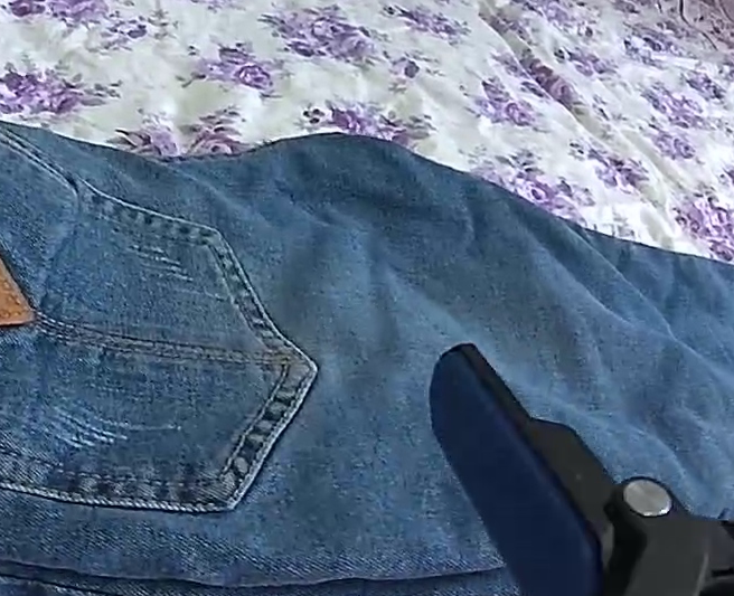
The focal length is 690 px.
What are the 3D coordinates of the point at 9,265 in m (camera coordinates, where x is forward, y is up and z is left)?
(0.159, 0.006, 0.091)

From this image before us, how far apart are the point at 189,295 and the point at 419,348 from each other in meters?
0.07

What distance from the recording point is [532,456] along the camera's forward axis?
0.09m

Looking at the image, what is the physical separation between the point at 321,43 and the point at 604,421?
0.28 m

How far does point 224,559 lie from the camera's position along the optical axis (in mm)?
143

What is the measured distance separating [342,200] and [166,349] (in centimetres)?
9.2

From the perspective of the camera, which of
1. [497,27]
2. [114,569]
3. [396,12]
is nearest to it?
[114,569]

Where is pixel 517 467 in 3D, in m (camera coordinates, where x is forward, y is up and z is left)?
(0.096, -0.024, -0.022)

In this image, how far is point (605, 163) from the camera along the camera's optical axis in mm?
391

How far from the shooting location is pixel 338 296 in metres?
0.22

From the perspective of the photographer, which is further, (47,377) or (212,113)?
(212,113)

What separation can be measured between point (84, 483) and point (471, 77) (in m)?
0.34

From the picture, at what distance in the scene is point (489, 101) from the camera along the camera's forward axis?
1.291 feet

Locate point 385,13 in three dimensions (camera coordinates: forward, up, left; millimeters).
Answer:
(437, 187, -19)

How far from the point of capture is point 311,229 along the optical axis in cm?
23.6

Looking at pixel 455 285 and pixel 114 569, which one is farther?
pixel 455 285

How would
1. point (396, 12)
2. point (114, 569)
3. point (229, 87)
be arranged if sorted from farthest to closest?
point (396, 12)
point (229, 87)
point (114, 569)

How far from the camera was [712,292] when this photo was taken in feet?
0.97

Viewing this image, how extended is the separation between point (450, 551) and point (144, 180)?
0.15 metres

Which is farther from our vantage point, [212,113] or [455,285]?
[212,113]

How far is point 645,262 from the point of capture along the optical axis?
29.0 cm

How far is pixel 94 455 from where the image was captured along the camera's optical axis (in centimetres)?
15.0

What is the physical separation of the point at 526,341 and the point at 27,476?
0.16 m
